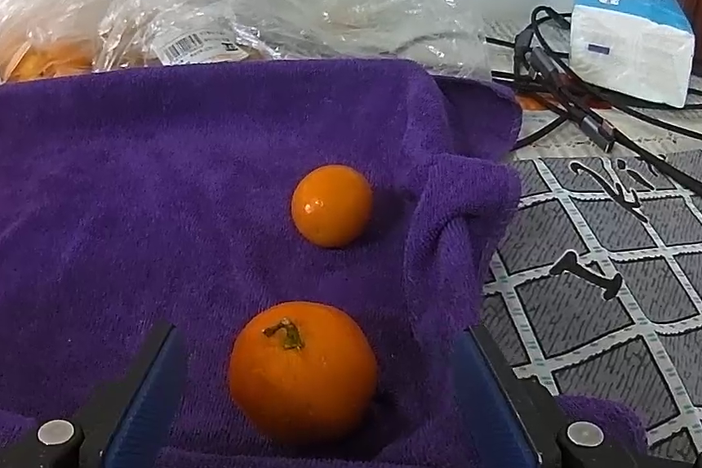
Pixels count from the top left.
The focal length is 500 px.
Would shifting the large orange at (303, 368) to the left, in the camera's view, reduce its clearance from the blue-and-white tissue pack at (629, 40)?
no
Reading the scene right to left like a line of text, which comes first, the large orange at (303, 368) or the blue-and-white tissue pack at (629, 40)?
the blue-and-white tissue pack
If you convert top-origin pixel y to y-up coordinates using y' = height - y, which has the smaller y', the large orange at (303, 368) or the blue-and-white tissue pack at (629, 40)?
the large orange
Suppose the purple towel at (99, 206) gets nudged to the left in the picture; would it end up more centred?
no
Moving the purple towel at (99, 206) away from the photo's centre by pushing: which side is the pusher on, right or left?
right
